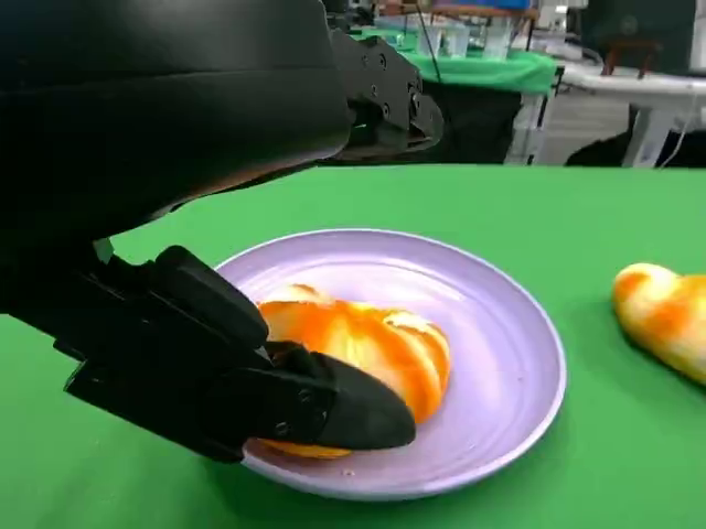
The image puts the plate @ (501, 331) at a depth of twenty-five centimetres.
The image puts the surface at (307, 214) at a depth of forty centimetres.
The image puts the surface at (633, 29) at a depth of one hundred three centimetres.
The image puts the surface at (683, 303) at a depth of twenty-three centimetres.
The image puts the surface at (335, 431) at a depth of thirteen centimetres.
